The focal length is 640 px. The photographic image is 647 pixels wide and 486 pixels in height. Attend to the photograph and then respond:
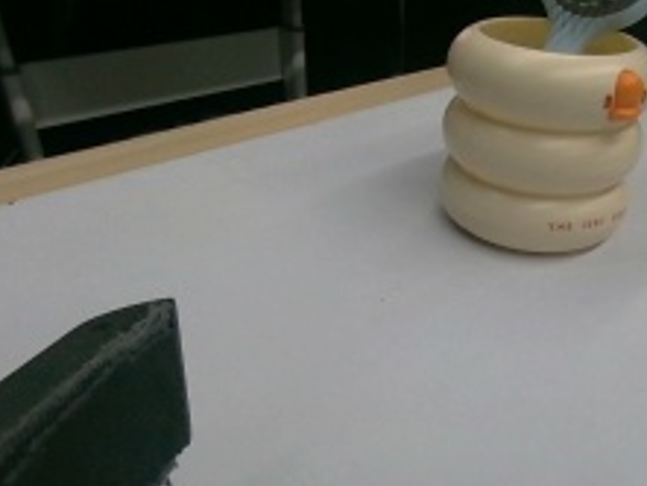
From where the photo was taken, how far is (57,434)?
2.60 inches

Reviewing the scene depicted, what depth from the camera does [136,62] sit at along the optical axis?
5.678 ft

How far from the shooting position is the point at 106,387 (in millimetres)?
74

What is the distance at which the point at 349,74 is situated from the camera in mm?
2144

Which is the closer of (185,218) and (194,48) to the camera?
(185,218)

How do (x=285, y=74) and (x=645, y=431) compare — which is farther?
(x=285, y=74)

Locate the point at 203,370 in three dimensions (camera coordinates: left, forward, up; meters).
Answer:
(0.044, 0.251, -0.049)

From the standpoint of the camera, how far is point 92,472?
2.81 inches

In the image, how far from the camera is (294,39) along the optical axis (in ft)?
6.278

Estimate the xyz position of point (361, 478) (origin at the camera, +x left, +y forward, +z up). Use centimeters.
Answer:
(-1.2, 20.3, -7.6)

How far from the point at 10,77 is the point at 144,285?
1404 mm

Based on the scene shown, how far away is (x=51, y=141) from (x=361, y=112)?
137.2 centimetres

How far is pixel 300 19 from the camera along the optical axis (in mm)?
1895

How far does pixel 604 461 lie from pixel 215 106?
6.430ft

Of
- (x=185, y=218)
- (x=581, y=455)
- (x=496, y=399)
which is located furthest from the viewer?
(x=185, y=218)

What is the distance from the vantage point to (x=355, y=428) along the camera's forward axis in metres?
0.221

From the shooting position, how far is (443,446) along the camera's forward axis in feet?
0.695

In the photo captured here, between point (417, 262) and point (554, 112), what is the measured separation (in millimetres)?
97

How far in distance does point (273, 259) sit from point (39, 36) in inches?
59.73

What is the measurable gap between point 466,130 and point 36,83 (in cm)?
151.4

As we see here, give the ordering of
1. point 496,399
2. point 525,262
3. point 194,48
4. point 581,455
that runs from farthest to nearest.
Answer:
point 194,48 → point 525,262 → point 496,399 → point 581,455

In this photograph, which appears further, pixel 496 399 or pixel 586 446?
pixel 496 399

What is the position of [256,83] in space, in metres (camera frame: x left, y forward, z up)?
(0.185, 1.953, 0.464)
